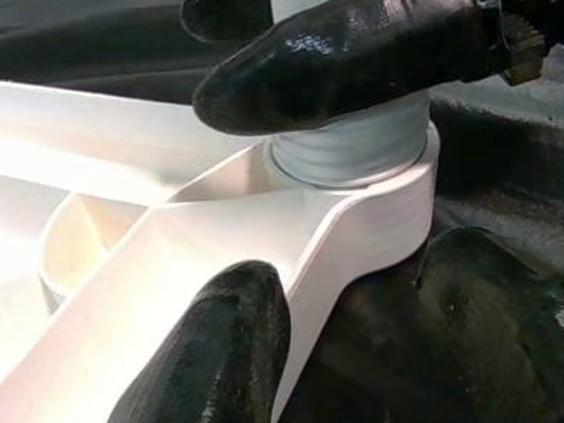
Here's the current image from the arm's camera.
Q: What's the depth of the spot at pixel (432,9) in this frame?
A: Approx. 12.4 centimetres
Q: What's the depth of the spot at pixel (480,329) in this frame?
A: Approx. 8.0 centimetres
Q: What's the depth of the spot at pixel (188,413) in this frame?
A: Approx. 6.1 centimetres
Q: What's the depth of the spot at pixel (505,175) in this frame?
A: Approx. 21.2 centimetres
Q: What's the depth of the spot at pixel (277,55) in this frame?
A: Approx. 12.9 centimetres
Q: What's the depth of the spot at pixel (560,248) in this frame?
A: Approx. 18.6 centimetres
